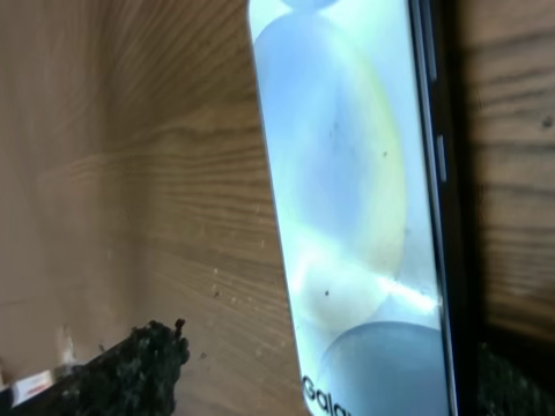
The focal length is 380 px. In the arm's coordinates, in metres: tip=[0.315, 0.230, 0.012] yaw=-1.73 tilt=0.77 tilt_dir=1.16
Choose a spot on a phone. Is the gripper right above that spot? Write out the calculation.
Phone: at (354, 93)
Where the gripper would land: (360, 322)
Error right in the image ≈ -0.004 m
Error up in the image ≈ 0.061 m
Image right, in the arm's axes = (cos(yaw), sin(yaw)) = (cos(-1.73), sin(-1.73)) = (-0.159, -0.987)
Image up, in the arm's axes = (-sin(yaw), cos(yaw)) = (0.987, -0.159)
Move = error right · image right + error up · image up = -0.004 · (-0.159, -0.987) + 0.061 · (0.987, -0.159) = (0.061, -0.006) m
Goal = tip + move = (0.315, 0.230) + (0.061, -0.006) = (0.376, 0.224) m
Length of the move = √(0.061² + (-0.006)²) = 0.061 m
Lined up (within 0.02 m)? 0.061 ≥ 0.02, so no
